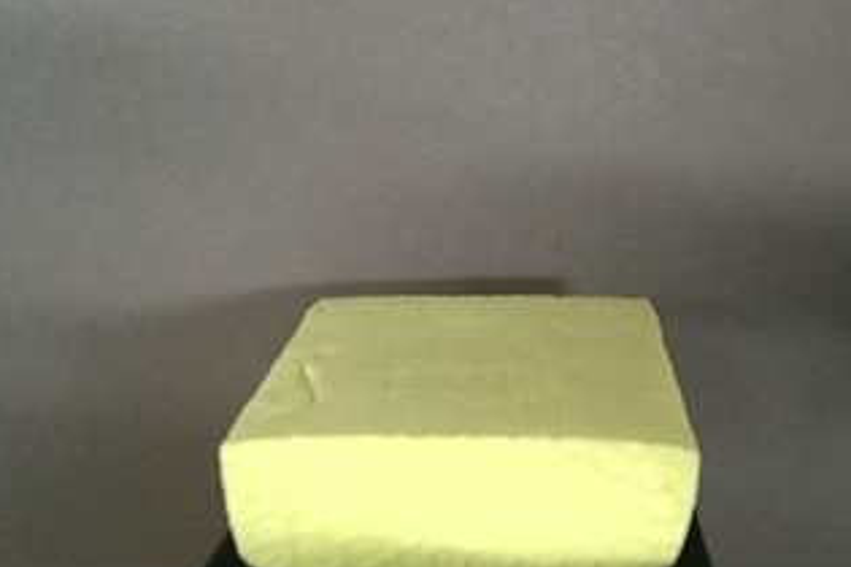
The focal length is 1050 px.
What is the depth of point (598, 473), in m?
0.123
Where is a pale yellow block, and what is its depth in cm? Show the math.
Position in the image: (460, 476)
Endpoints: (245, 555), (677, 551)
Apparent size = √((677 - 245)² + (555 - 551)²) = 432 px
True size ≈ 5.4 cm
Depth = focal length × true size / apparent size = 1050 × 5.4 / 432 = 13.1 cm
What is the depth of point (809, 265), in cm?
21.7
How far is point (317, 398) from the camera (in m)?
0.136
